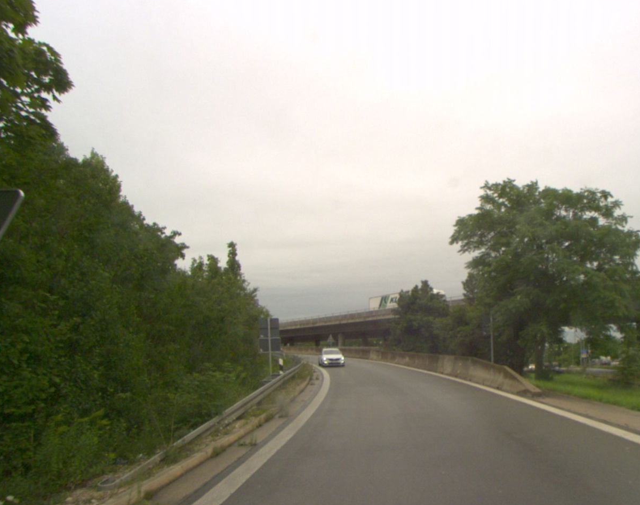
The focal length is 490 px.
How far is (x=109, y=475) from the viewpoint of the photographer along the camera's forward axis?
20.1 feet

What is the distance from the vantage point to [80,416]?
7.51 metres

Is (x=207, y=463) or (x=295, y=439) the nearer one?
(x=207, y=463)

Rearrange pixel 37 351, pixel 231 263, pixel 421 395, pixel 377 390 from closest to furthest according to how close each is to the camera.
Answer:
1. pixel 37 351
2. pixel 421 395
3. pixel 377 390
4. pixel 231 263

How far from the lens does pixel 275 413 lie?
38.7 ft

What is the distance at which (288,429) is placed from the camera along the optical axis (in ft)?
34.1

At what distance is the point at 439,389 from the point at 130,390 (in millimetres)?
11671

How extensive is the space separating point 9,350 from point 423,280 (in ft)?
128

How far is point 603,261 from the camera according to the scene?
71.3 feet

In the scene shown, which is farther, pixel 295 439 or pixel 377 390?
pixel 377 390

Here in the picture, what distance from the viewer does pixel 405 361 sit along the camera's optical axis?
118ft

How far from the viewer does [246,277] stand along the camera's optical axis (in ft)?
91.1

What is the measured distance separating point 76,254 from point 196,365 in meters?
6.51

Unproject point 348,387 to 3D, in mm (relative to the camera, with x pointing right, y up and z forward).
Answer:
(1276, -5723, 20109)

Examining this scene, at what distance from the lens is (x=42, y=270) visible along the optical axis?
7.22m

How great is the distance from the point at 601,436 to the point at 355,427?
501cm

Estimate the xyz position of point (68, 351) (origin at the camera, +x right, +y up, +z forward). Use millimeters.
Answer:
(-3717, -1560, 7941)

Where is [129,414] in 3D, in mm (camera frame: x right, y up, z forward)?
(-3194, -2815, 8625)

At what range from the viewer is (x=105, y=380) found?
8.34m

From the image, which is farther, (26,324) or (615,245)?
(615,245)

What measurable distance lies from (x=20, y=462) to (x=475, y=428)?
24.3ft

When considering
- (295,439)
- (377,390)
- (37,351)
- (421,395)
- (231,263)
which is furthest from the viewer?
(231,263)

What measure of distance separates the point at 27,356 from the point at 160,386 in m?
5.42
